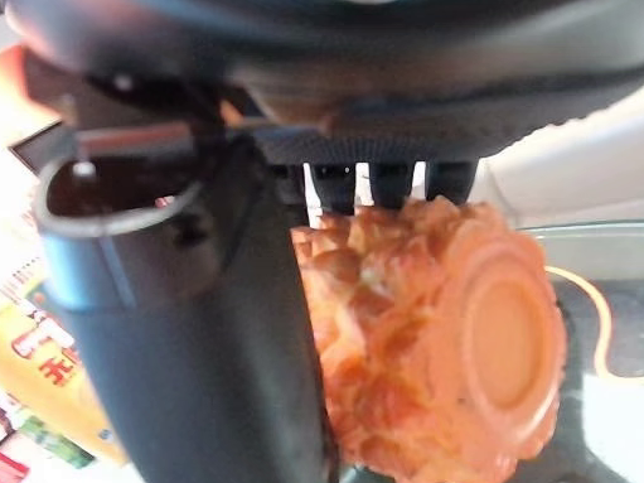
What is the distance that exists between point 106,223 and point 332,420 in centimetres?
6.2

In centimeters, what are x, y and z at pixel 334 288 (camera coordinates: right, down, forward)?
(0.3, 1.2, 9.4)

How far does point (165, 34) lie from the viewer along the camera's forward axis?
0.148 feet

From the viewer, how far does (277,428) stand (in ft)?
0.206

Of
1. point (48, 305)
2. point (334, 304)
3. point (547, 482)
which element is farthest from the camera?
point (48, 305)

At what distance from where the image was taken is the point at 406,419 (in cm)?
7.9

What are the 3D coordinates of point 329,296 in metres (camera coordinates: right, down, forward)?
(0.002, 0.014, 0.094)

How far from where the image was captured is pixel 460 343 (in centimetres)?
8.2

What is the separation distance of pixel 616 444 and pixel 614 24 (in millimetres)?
172

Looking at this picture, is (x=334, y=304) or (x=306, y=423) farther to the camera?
(x=334, y=304)

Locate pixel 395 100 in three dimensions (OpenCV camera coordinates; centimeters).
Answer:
(1.0, -1.9, 5.1)

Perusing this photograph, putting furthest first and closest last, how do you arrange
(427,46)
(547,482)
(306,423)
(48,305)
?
1. (48,305)
2. (547,482)
3. (306,423)
4. (427,46)

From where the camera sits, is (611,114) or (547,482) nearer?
(547,482)

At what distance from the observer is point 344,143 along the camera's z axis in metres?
0.072

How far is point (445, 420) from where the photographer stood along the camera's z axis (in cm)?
8.0

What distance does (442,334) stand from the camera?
3.21 inches

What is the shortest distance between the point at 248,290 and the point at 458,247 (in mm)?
53

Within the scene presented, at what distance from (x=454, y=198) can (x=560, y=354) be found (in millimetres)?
52

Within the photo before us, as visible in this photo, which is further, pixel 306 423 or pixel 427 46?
pixel 306 423

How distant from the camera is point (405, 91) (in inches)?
1.94

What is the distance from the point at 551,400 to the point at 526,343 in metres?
0.018

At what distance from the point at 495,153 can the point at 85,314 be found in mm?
77

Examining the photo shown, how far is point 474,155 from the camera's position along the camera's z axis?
0.258ft
